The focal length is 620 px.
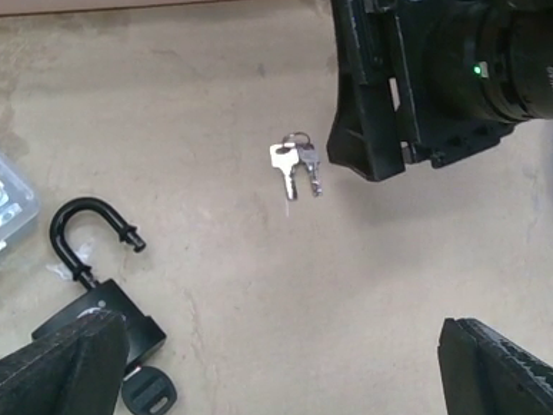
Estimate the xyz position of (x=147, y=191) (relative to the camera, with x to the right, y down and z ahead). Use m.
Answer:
(-0.082, -0.010, 0.400)

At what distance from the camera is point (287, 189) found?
424 millimetres

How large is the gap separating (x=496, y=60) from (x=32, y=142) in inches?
11.10

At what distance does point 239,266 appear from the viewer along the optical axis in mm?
396

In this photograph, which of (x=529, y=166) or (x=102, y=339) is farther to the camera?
(x=529, y=166)

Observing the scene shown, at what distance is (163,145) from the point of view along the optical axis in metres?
0.414

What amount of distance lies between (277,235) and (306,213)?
0.026m

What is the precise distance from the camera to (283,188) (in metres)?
0.425

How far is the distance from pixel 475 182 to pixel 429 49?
0.200 m

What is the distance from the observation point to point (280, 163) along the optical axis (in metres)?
0.429

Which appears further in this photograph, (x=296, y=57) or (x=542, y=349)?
(x=296, y=57)

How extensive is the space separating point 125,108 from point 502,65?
0.833ft

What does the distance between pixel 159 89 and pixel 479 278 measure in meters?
0.263

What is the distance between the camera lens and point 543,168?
489 mm

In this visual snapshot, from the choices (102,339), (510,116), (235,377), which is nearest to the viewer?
(102,339)

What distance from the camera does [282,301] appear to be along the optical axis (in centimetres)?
39.4

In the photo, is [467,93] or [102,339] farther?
[467,93]

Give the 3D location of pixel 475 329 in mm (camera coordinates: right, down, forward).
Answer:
(41, 25, 125)

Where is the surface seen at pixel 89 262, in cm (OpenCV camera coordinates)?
(-11.1, 3.3, 37.4)

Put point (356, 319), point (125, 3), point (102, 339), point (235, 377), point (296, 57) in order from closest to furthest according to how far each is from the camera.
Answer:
point (102, 339) < point (235, 377) < point (356, 319) < point (125, 3) < point (296, 57)

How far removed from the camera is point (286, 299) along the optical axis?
0.395 m

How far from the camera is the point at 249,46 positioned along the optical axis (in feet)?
1.509

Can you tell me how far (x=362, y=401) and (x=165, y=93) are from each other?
243 millimetres
